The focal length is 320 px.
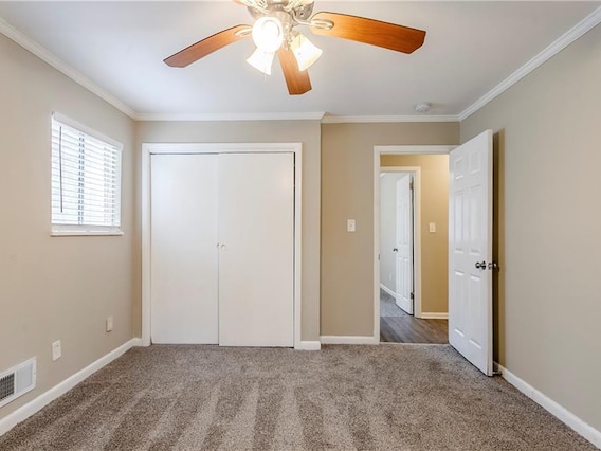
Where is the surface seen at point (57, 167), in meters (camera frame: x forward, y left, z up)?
(2.13, 1.67, 0.40)

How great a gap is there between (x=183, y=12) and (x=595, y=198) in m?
2.38

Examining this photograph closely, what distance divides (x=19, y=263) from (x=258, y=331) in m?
1.97

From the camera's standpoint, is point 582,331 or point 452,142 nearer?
point 582,331

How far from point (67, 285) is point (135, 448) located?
4.02 ft

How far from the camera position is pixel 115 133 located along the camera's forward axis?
2.79 meters

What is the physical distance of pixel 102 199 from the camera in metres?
2.63

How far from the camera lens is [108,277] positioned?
2677 millimetres

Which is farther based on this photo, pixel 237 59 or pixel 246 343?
pixel 246 343

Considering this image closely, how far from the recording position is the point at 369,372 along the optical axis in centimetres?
260

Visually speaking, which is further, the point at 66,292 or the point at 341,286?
the point at 341,286

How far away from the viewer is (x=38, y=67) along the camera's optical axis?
1961 mm

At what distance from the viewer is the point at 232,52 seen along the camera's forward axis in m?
2.03

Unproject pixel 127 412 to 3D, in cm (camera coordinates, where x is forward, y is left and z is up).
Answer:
(193, 107, -115)

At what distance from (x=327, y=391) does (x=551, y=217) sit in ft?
6.05

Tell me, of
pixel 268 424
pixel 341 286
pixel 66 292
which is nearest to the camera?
pixel 268 424

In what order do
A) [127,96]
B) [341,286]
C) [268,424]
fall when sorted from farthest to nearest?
[341,286], [127,96], [268,424]

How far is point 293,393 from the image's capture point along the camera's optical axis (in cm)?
222

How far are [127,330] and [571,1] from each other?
3896 mm

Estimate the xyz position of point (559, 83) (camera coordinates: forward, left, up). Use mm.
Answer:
(2044, -1580, 872)

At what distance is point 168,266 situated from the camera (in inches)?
123

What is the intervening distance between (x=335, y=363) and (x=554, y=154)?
7.12 ft

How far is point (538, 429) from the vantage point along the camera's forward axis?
6.21 feet
